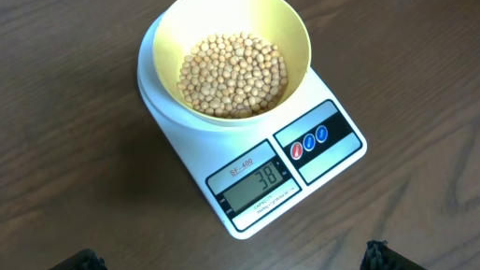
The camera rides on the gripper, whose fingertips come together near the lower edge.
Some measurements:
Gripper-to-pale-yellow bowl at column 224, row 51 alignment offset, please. left by 0.3 inches, then up by 1.5 inches
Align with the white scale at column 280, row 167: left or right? right
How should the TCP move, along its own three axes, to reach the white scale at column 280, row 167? right by 1.7 inches, then down by 2.1 inches, then forward by 6.7 inches
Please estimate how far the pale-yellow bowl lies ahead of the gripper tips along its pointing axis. 8.4 inches
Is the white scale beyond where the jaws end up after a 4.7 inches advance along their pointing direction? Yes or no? yes
